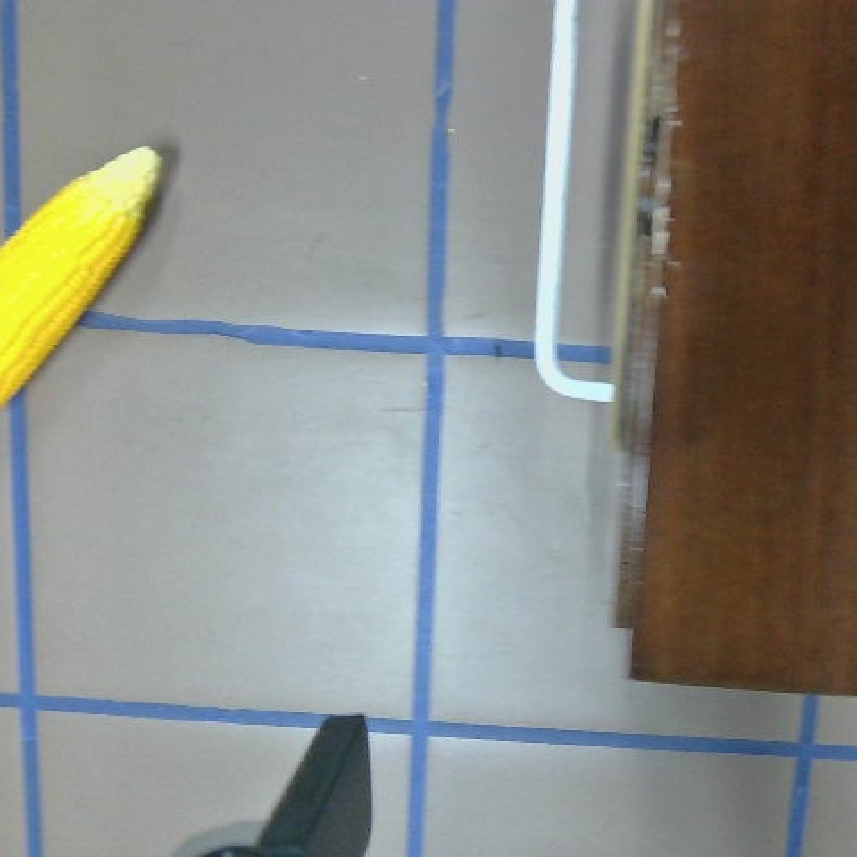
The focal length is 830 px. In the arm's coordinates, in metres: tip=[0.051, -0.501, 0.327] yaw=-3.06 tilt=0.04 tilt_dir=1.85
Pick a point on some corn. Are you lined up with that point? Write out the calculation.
Corn: at (40, 281)
Spot straight below the gripper: (567, 446)
Gap right in the image ≈ -0.274 m
Gap up in the image ≈ 0.097 m
Image right, in the arm's axes = (cos(yaw), sin(yaw)) = (cos(-3.06), sin(-3.06)) = (-0.997, -0.082)
Image up, in the arm's axes = (-sin(yaw), cos(yaw)) = (0.082, -0.997)
Move = gap right * image right + gap up * image up = -0.274 * (-0.997, -0.082) + 0.097 * (0.082, -0.997) = (0.281, -0.074) m
Target = tip + move = (0.051, -0.501) + (0.281, -0.074) = (0.332, -0.575) m
Length of the move = sqrt(0.281^2 + (-0.074)^2) = 0.291 m
Lined up (within 0.02 m)? 0.291 >= 0.02, so no
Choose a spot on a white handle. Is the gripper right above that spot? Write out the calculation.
White handle: at (565, 43)
Spot straight below the gripper: (567, 446)
Gap right in the image ≈ -0.001 m
Gap up in the image ≈ 0.226 m
Image right, in the arm's axes = (cos(yaw), sin(yaw)) = (cos(-3.06), sin(-3.06)) = (-0.997, -0.082)
Image up, in the arm's axes = (-sin(yaw), cos(yaw)) = (0.082, -0.997)
Move = gap right * image right + gap up * image up = -0.001 * (-0.997, -0.082) + 0.226 * (0.082, -0.997) = (0.020, -0.225) m
Target = tip + move = (0.051, -0.501) + (0.020, -0.225) = (0.071, -0.726) m
Length of the move = sqrt(0.020^2 + (-0.225)^2) = 0.226 m
Lined up (within 0.02 m)? 0.226 >= 0.02, so no
